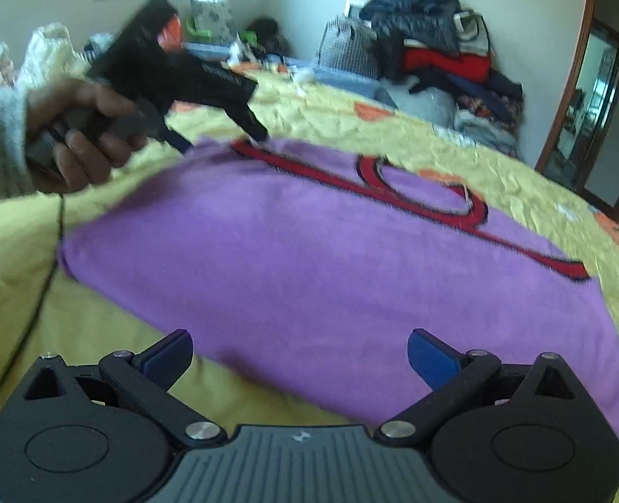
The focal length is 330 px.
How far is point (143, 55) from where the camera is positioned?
205 mm

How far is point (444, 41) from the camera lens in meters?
1.48

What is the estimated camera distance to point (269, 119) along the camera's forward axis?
0.50 meters

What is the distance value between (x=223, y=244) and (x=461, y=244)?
0.21 meters

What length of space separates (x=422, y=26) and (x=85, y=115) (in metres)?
1.97

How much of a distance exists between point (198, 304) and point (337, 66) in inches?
76.44

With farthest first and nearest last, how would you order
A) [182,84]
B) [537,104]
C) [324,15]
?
[324,15], [537,104], [182,84]

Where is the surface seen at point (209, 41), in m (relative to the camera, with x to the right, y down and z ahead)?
(-0.724, -1.541, 2.011)

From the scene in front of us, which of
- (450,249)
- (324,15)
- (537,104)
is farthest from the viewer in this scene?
(324,15)

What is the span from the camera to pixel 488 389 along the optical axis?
7.8 centimetres

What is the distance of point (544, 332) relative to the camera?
7.90 inches

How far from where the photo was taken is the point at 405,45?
1.63 m

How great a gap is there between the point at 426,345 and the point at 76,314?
0.20m

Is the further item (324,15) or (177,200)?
(324,15)

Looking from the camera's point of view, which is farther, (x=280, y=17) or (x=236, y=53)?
(x=280, y=17)

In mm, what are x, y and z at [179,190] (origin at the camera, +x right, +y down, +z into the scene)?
(-112, -53, 269)

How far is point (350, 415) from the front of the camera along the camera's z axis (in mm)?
152

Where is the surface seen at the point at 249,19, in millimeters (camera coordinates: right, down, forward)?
(-530, -2111, 2458)

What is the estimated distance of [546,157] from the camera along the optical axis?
1868 millimetres

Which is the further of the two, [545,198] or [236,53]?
[236,53]

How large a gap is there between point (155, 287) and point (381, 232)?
0.603 ft

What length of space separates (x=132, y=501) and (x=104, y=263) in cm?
19.9

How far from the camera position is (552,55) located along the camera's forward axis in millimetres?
1489
